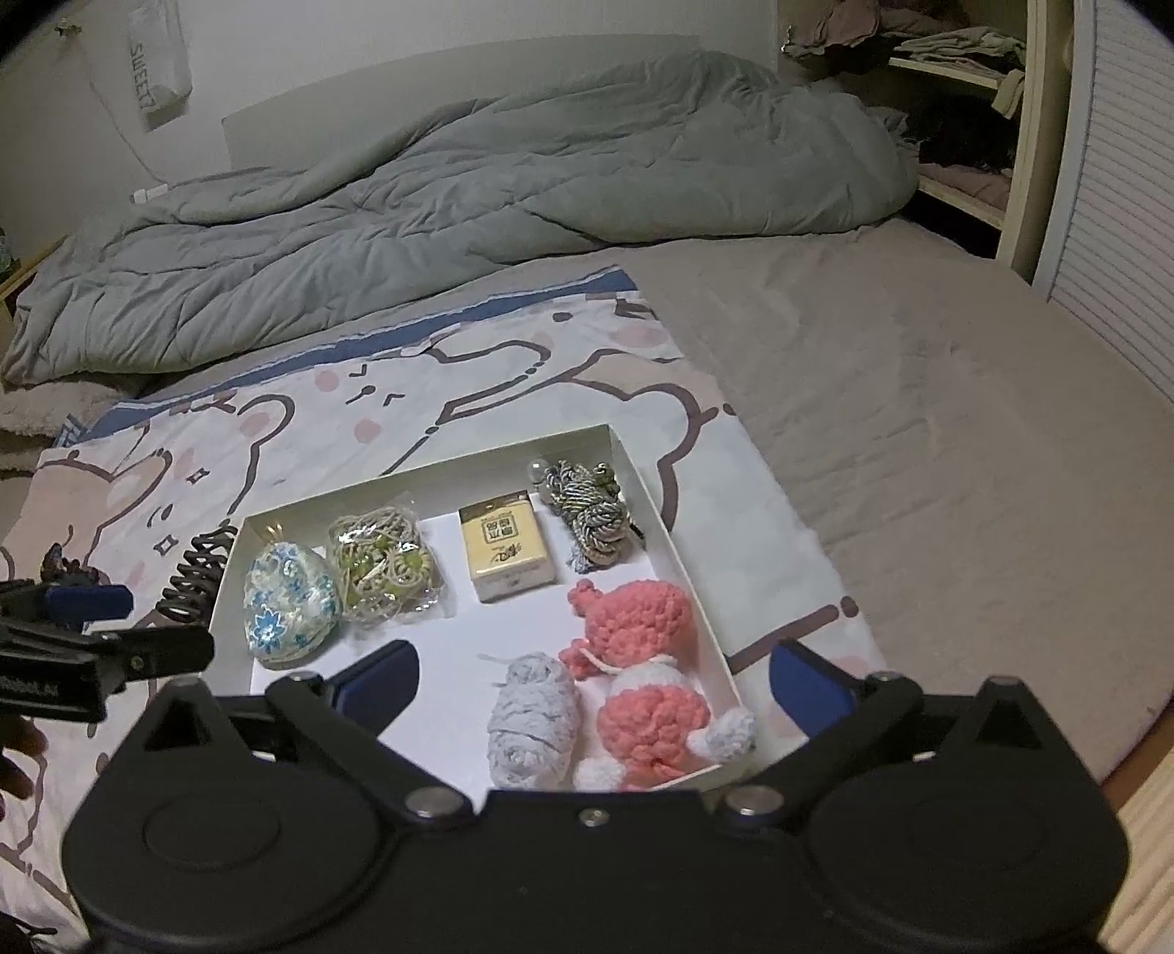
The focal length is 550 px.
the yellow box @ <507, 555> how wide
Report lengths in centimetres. 5.3 cm
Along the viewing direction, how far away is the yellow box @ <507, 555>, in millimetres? 357 mm
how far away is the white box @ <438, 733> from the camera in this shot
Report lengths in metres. 0.299 m
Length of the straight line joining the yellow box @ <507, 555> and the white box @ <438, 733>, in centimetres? 12.5 cm
